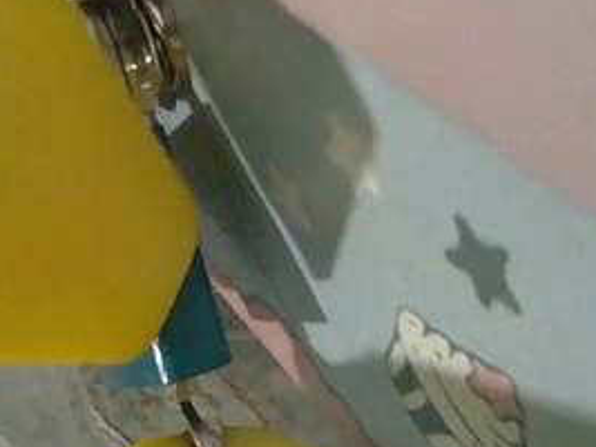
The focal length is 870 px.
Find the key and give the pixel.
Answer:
(195, 414)

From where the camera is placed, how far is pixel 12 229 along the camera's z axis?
0.060m

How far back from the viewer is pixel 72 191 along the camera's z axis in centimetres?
6.4

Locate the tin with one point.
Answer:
[552,63]

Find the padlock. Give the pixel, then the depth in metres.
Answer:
(190, 336), 0.086 metres

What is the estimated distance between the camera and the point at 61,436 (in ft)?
0.505

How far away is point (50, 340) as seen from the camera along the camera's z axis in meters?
0.067

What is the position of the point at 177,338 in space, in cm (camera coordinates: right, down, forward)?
(-1.2, 1.1, 8.5)

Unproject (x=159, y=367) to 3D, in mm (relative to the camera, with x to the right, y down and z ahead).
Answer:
(-14, 14, 86)

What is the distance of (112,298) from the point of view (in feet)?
0.236

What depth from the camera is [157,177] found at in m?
0.073

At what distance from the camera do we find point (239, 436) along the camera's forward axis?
0.091m

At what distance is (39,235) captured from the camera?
0.205ft
